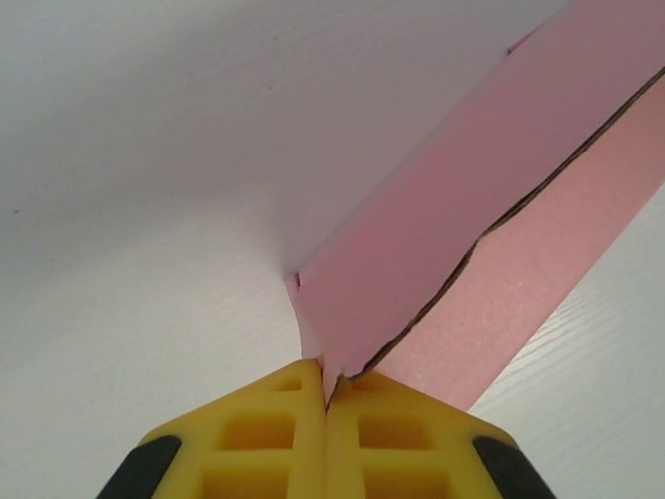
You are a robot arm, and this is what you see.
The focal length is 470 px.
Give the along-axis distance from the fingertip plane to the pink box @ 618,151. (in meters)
0.155 meters.

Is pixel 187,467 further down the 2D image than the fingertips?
Yes.

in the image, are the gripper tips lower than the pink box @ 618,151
Yes.

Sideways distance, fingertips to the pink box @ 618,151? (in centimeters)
Right: 14.2 centimeters.

